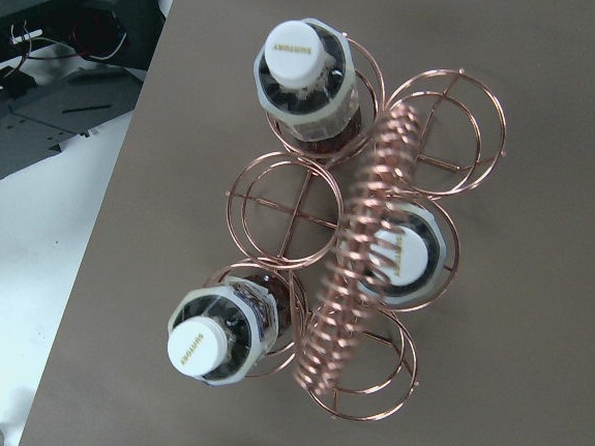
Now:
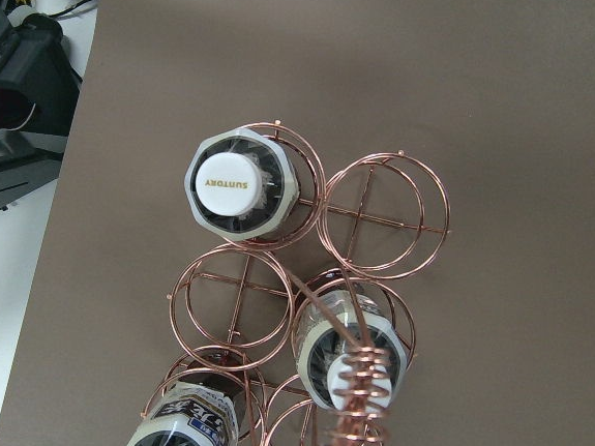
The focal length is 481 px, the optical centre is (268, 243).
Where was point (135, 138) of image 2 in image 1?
[210, 67]
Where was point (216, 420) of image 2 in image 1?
[259, 302]
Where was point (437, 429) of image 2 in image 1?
[475, 378]
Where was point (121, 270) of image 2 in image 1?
[185, 189]
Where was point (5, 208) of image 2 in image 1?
[87, 134]
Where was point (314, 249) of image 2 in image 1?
hidden
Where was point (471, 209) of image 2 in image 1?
[532, 158]
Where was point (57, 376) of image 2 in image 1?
[117, 282]
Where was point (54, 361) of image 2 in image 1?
[116, 268]
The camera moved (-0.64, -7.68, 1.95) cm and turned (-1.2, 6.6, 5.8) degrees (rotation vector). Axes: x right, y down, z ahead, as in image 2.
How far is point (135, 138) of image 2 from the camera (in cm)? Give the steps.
In image 1: (210, 67)
Lens distortion: small
With the camera's turn undone = (210, 67) rotated by (1.2, -6.6, -5.8) degrees = (133, 61)
Shift in y = 61 − 138 = -77 px
Pixels from centre = 61 − 243 = -182 px
Depth = (focal length × move down − pixels from centre × move ahead) / shift = (481 × (-7.68) − (-182) × 1.95) / (-77) = (-3694.08 − (-354.9)) / (-77) = -3339.18 / (-77) = 43.4 cm
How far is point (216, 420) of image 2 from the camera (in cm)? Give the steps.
In image 1: (259, 302)
Lens distortion: small
With the camera's turn undone = (259, 302) rotated by (1.2, -6.6, -5.8) degrees = (209, 296)
Shift in y = 296 − 420 = -124 px
Pixels from centre = 296 − 243 = 53 px
Depth = (focal length × move down − pixels from centre × move ahead) / shift = (481 × (-7.68) − 53 × 1.95) / (-124) = (-3694.08 − 103.35) / (-124) = -3797.43 / (-124) = 30.6 cm
